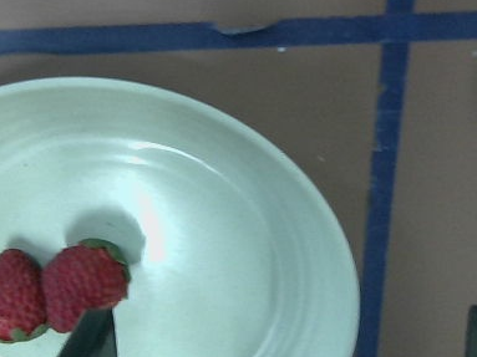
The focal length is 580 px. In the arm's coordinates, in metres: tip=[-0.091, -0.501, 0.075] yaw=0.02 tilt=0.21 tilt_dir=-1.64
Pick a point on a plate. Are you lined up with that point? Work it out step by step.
Plate: at (236, 321)
Going straight down, the gripper lands at: (284, 213)
Offset right in the picture: about -0.020 m
Offset up in the picture: about -0.056 m
Picture right, in the arm's axes = (cos(yaw), sin(yaw)) = (cos(0.02), sin(0.02)) = (1.000, 0.020)
Picture up, in the arm's axes = (-sin(yaw), cos(yaw)) = (-0.020, 1.000)
Move = offset right * picture right + offset up * picture up = -0.020 * (1.000, 0.020) + (-0.056) * (-0.020, 1.000) = (-0.019, -0.056) m
New position = tip + move = (-0.091, -0.501) + (-0.019, -0.056) = (-0.110, -0.557) m
Length of the move = sqrt((-0.019)^2 + (-0.056)^2) = 0.059 m
Lined up (within 0.02 m)? 0.059 >= 0.02, so no
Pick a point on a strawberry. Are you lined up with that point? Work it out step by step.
Strawberry: at (9, 302)
Going straight down, the gripper lands at: (284, 213)
Offset right in the picture: about -0.104 m
Offset up in the picture: about -0.030 m
Picture right, in the arm's axes = (cos(yaw), sin(yaw)) = (cos(0.02), sin(0.02)) = (1.000, 0.020)
Picture up, in the arm's axes = (-sin(yaw), cos(yaw)) = (-0.020, 1.000)
Move = offset right * picture right + offset up * picture up = -0.104 * (1.000, 0.020) + (-0.030) * (-0.020, 1.000) = (-0.103, -0.032) m
New position = tip + move = (-0.091, -0.501) + (-0.103, -0.032) = (-0.194, -0.533) m
Length of the move = sqrt((-0.103)^2 + (-0.032)^2) = 0.108 m
Lined up (within 0.02 m)? 0.108 >= 0.02, so no
